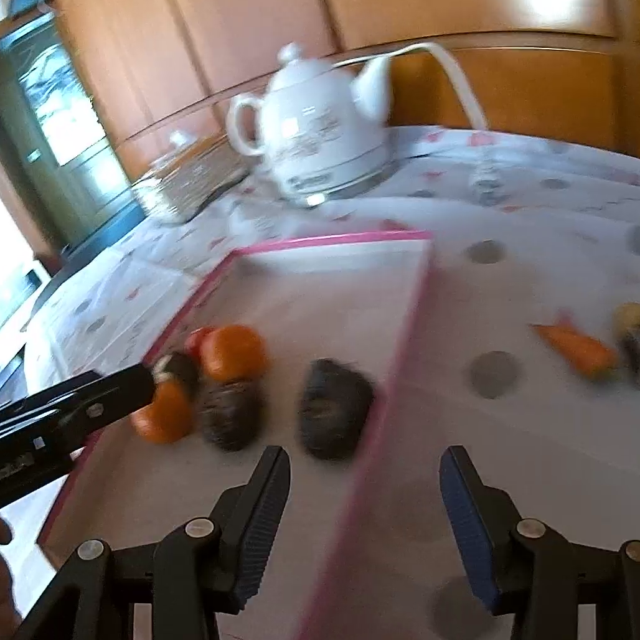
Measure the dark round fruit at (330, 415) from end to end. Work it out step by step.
Real span ≈ 4.8 cm
Edge pixels: (315, 458), (349, 364)
Apparent span = √((349 - 315)² + (458 - 364)²) = 100 px
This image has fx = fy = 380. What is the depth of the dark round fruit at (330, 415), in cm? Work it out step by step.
Depth = focal length · real span / apparent span = 380 · 4.8 / 100 = 18.2 cm
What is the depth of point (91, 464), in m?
0.202
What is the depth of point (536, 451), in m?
0.165
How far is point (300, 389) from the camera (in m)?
0.226
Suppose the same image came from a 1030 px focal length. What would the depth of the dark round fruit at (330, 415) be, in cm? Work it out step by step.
Depth = focal length · real span / apparent span = 1030 · 4.8 / 100 = 49.4 cm
